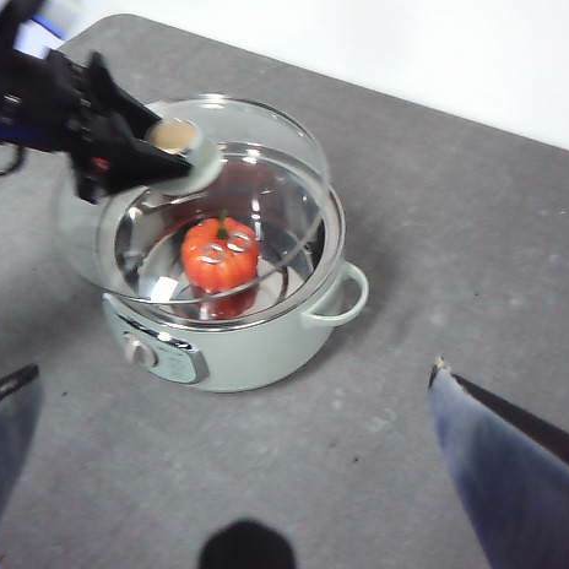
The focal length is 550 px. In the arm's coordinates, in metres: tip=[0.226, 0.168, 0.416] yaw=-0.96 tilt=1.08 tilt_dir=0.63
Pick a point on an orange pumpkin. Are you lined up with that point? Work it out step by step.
Orange pumpkin: pixel (218, 256)
Spot straight below the gripper: below the picture
Offset right in the picture ≈ -0.025 m
Offset up in the picture ≈ 0.294 m
Picture right, in the arm's axes = (cos(yaw), sin(yaw)) = (cos(-0.96), sin(-0.96)) = (0.574, -0.819)
Picture up, in the arm's axes = (-sin(yaw), cos(yaw)) = (0.819, 0.574)
Move = offset right × picture right + offset up × picture up = -0.025 × (0.574, -0.819) + 0.294 × (0.819, 0.574) = (0.226, 0.189) m
New position = tip + move = (0.226, 0.168) + (0.226, 0.189) = (0.452, 0.357) m
Distance to move = √(0.226² + 0.189²) = 0.295 m
Lined up (within 0.02 m)? 0.295 ≥ 0.02, so no
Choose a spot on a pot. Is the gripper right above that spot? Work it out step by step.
Pot: pixel (240, 341)
Spot straight below the gripper: below the picture
Offset right in the picture ≈ -0.003 m
Offset up in the picture ≈ 0.194 m
Picture right, in the arm's axes = (cos(yaw), sin(yaw)) = (cos(-0.96), sin(-0.96)) = (0.574, -0.819)
Picture up, in the arm's axes = (-sin(yaw), cos(yaw)) = (0.819, 0.574)
Move = offset right × picture right + offset up × picture up = -0.003 × (0.574, -0.819) + 0.194 × (0.819, 0.574) = (0.157, 0.114) m
New position = tip + move = (0.226, 0.168) + (0.157, 0.114) = (0.383, 0.282) m
Distance to move = √(0.157² + 0.114²) = 0.194 m
Lined up (within 0.02 m)? 0.194 ≥ 0.02, so no
